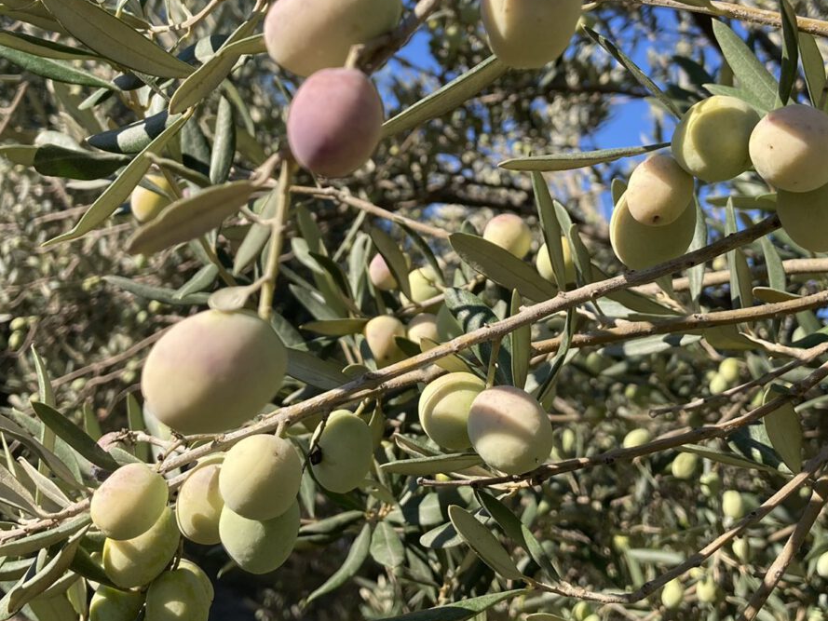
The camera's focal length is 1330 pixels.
Do you know how wide the unripe green olive at <212, 371> is? Reply in plain English. It's about 1.8 cm across.
At what distance from the camera does the unripe green olive at <212, 371> appear? Reply in plain English. It's roughly 20.0 cm from the lens.
